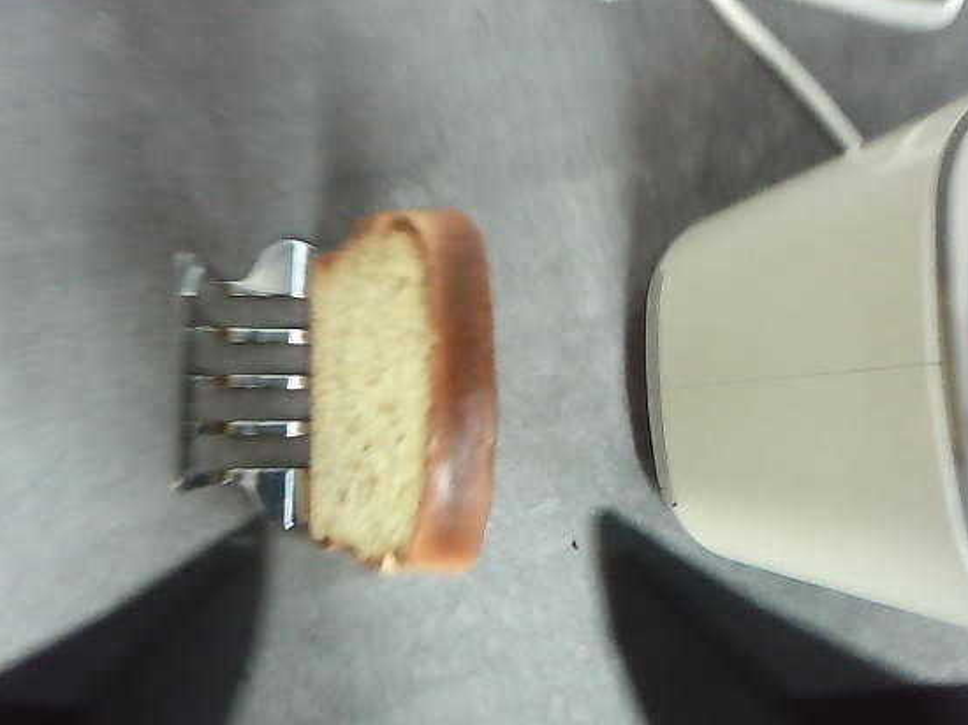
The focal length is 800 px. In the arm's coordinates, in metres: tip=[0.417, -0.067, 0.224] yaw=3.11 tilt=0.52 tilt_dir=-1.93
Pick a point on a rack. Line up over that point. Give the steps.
Rack: at (236, 386)
Where the gripper would land: (374, 515)
Error right in the image ≈ -0.046 m
Error up in the image ≈ 0.050 m
Image right, in the arm's axes = (cos(yaw), sin(yaw)) = (cos(3.11), sin(3.11)) = (-1.000, 0.032)
Image up, in the arm's axes = (-sin(yaw), cos(yaw)) = (-0.032, -1.000)
Move = error right × image right + error up × image up = -0.046 × (-1.000, 0.032) + 0.050 × (-0.032, -1.000) = (0.044, -0.051) m
New position = tip + move = (0.417, -0.067) + (0.044, -0.051) = (0.461, -0.118) m
Distance to move = √(0.044² + (-0.051)²) = 0.067 m
Already lined up (within 0.02 m)? 0.067 ≥ 0.02, so no
